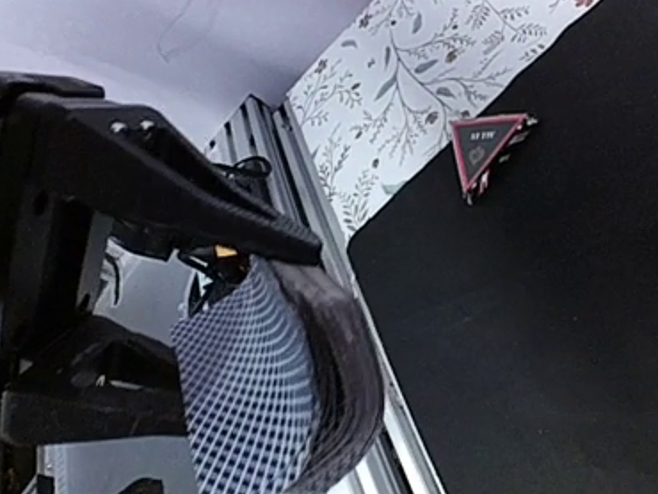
Going by depth from the camera, is pixel column 342, row 254 the nearer one relative to pixel column 143, row 416? Write 1 for yes and 0 for no.
Answer:
0
Going by depth from the camera, is pixel column 573, row 239 the nearer one relative to pixel column 207, row 486? Write 1 for yes and 0 for no.
Answer:
0
How far does the camera sit from pixel column 112, row 159, in centimetres? Digits only.
Answer:
14.0
What is the distance between the camera and pixel column 244, row 219, in centimetres? Digits only.
Answer:
15.3
What's the range from the camera to pixel column 306, row 272, in centimetres? Digits only.
Answer:
15.3
Tell me how far it is between pixel column 112, row 159 and pixel column 306, row 272. I need it in centimetres. Digits only.
Answer:
5.6
